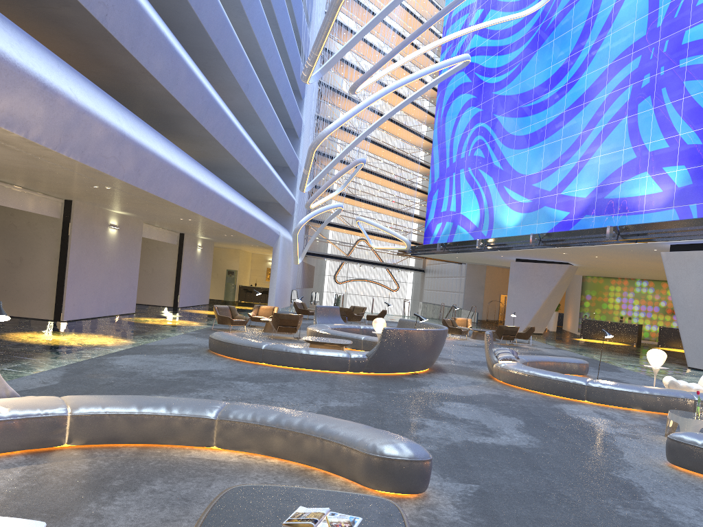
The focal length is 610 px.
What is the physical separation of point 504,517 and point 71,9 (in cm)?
1237

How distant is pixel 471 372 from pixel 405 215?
45.1 meters

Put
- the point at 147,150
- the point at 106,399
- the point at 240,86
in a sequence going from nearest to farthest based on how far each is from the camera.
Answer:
1. the point at 106,399
2. the point at 147,150
3. the point at 240,86

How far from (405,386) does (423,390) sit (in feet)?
1.23

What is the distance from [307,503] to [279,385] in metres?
6.32

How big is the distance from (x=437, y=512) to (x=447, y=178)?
120 ft

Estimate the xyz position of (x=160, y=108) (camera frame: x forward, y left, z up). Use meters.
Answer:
(19.00, 5.95, 5.50)

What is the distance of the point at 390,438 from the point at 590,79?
25.4 metres

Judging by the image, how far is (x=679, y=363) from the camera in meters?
22.5

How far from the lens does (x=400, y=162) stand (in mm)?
59146

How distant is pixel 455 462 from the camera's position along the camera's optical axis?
6.40 meters

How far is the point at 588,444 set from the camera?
783cm

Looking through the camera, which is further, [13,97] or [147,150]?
[147,150]

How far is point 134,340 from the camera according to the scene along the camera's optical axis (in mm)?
14485

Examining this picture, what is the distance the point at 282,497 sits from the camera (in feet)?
12.6

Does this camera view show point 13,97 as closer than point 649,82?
Yes

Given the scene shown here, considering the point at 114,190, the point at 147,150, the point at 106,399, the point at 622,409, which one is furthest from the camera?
the point at 114,190

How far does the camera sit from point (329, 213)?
157 feet

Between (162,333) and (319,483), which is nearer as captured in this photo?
(319,483)

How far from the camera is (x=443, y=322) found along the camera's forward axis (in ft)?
79.8

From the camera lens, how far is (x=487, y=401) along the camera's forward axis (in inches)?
407

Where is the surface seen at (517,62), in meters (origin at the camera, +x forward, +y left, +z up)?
(32.45, -8.88, 11.82)

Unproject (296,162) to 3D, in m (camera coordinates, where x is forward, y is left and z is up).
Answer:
(38.00, 3.45, 7.62)
